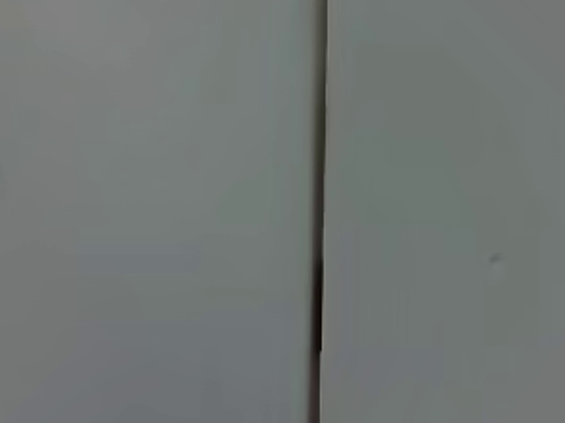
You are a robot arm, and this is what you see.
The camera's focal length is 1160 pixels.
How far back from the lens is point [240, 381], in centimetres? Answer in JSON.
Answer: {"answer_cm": 51.1}
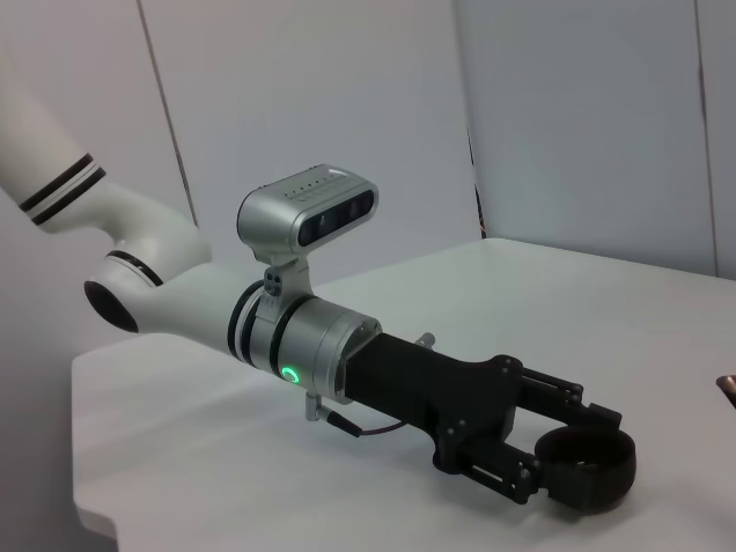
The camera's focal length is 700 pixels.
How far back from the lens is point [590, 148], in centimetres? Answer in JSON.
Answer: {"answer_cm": 79.6}
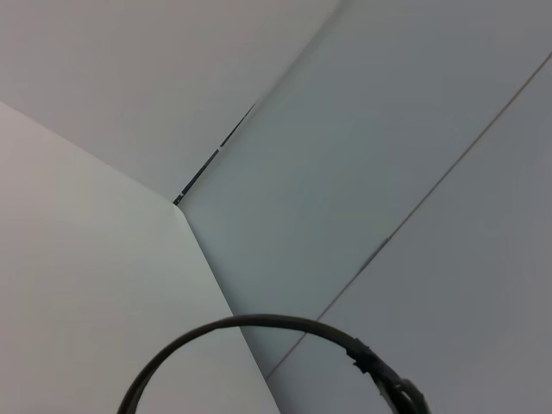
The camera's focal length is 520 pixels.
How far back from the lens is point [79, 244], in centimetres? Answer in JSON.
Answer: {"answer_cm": 51.6}
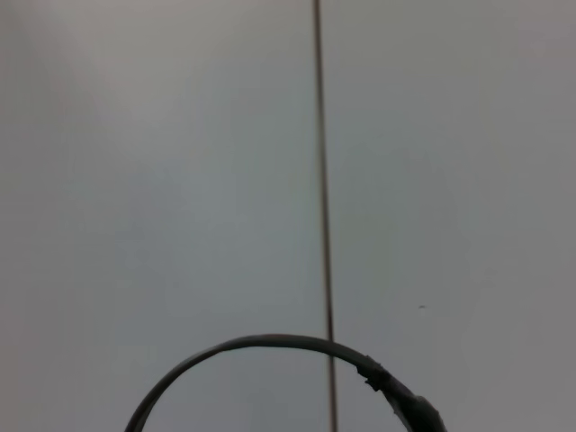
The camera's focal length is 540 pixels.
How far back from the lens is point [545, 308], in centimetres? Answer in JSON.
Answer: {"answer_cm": 40.5}
